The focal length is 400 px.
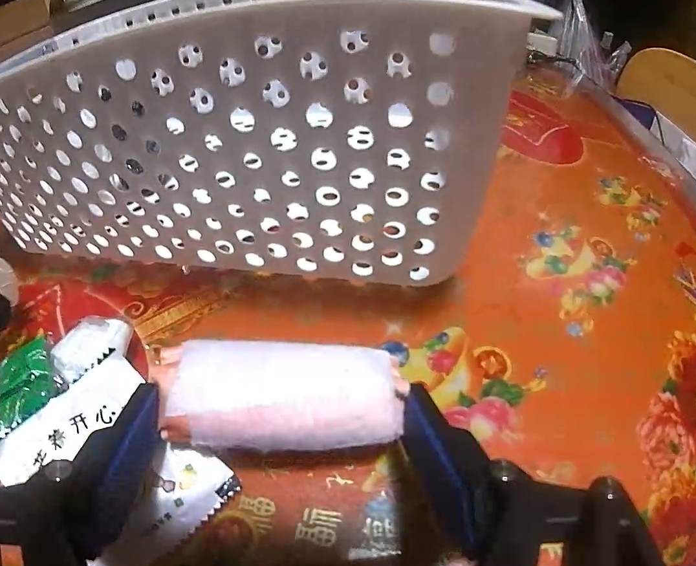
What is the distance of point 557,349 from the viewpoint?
0.159 m

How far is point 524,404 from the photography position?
5.60 inches

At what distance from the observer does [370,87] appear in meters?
0.099

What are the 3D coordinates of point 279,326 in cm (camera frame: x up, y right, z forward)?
(-1.9, -3.0, 17.0)

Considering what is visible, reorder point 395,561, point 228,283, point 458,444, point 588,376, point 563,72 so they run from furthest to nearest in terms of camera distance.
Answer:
point 563,72 → point 228,283 → point 588,376 → point 395,561 → point 458,444

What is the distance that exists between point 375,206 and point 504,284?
0.089 meters

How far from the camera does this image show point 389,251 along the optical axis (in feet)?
0.500

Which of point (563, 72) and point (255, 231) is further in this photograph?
point (563, 72)

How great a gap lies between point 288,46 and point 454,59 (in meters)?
0.044

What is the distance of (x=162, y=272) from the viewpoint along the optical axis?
19.4 cm

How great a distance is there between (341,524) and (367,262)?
98 millimetres

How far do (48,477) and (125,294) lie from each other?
0.144 metres

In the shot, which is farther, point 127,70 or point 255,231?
point 255,231

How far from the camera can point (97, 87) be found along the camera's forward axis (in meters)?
0.098

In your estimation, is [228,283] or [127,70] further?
[228,283]

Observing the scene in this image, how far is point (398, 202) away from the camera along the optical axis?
13.2 centimetres

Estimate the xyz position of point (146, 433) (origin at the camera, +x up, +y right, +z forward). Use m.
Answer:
(-0.039, -0.050, 0.086)

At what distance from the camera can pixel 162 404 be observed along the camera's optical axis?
3.90 inches

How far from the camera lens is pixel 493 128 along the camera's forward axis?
0.367 ft

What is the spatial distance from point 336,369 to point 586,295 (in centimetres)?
14.6

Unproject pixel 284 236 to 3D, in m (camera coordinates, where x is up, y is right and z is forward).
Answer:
(0.018, -0.024, 0.151)

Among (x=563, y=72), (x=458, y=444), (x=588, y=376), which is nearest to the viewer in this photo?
(x=458, y=444)

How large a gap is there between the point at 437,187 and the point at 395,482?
99 mm
